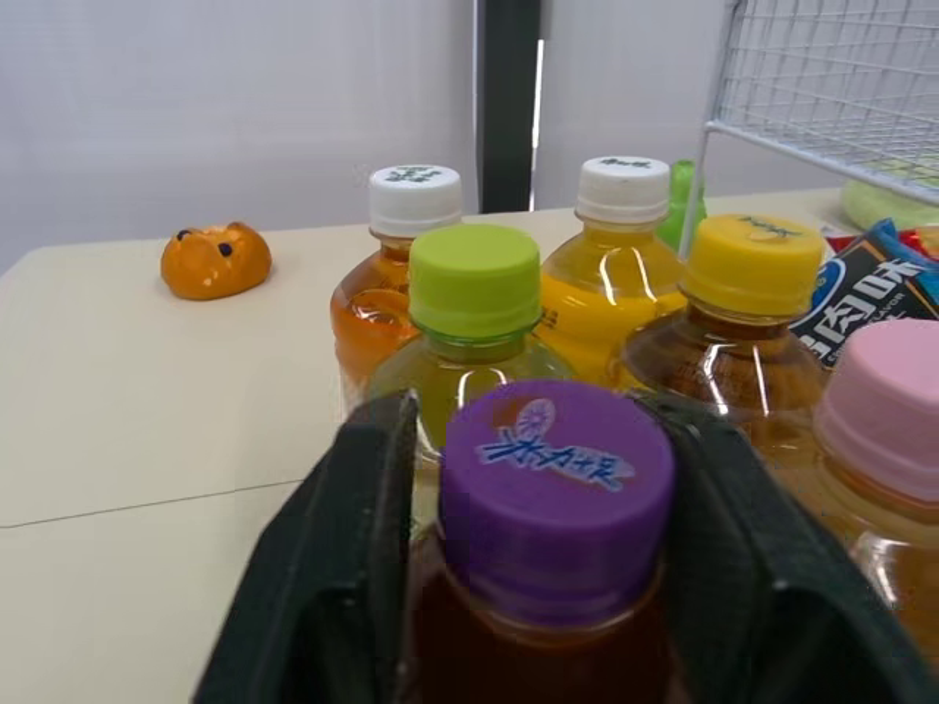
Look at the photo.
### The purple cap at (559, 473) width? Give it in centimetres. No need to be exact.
3 cm

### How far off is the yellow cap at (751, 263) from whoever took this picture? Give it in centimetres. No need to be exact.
12 cm

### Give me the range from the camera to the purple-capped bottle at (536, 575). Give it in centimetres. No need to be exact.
7 cm

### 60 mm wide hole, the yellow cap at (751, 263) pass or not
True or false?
true

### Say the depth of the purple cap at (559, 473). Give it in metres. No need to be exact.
0.07 m

